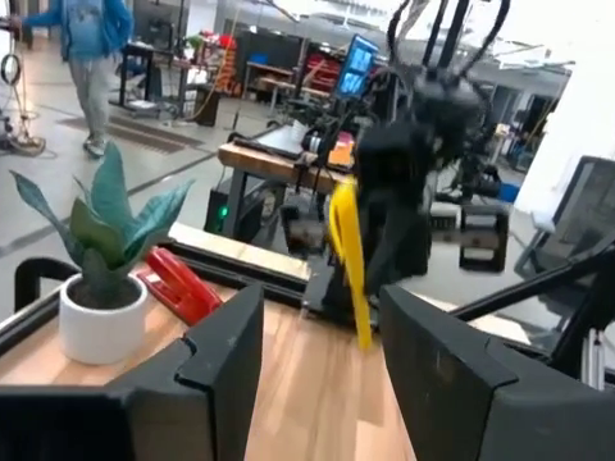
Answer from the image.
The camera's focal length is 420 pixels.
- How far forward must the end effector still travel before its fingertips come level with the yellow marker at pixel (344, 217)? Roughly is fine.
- 0.20 metres in the pointing direction.
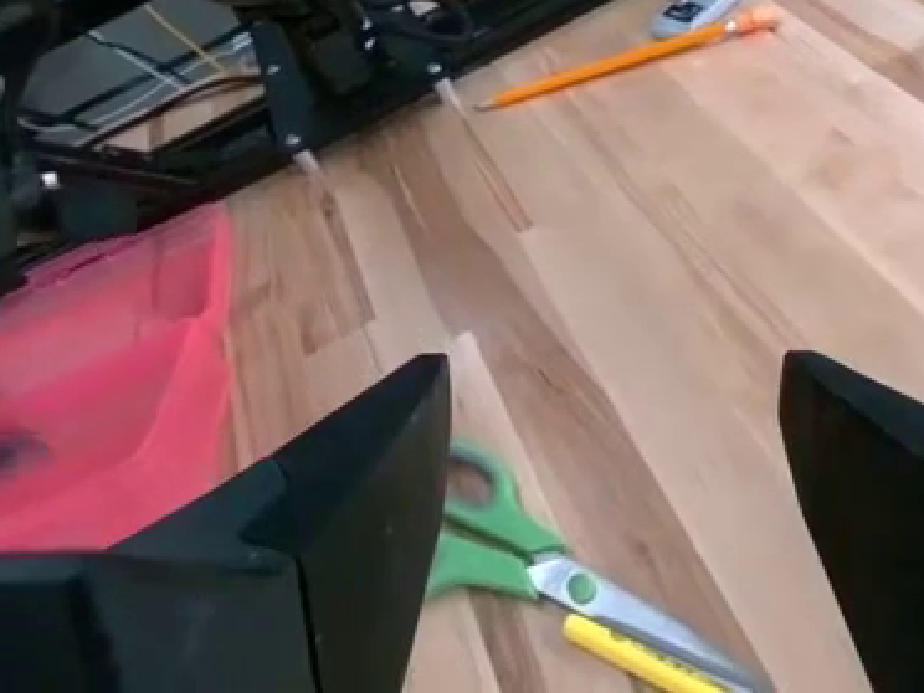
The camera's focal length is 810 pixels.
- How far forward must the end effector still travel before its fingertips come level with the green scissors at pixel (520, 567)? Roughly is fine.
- 0.16 metres in the pointing direction.
